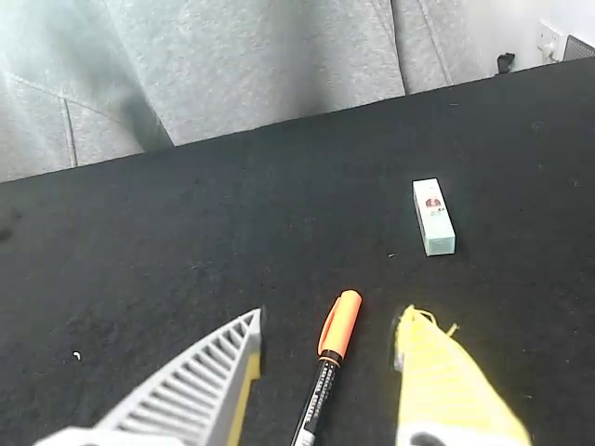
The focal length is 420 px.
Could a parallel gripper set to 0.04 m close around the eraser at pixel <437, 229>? Yes.
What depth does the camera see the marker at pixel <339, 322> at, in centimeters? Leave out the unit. 23.1
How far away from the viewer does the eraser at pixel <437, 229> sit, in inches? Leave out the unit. 10.1
